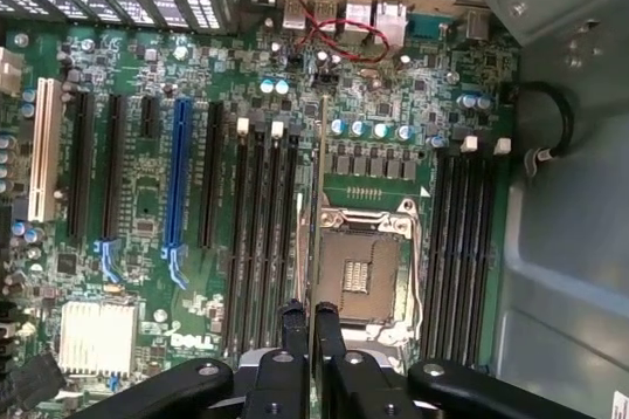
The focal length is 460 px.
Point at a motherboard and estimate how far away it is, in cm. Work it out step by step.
Position in the image: (193, 183)
Edges: (11, 232), (501, 220)
Apparent span = √((501 - 11)² + (232 - 220)²) = 490 px
Real span ≈ 30.4 cm
Distance = focal length · real span / apparent span = 460 · 30.4 / 490 = 28.5 cm
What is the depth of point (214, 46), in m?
0.286
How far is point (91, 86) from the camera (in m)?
0.286
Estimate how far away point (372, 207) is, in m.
0.288
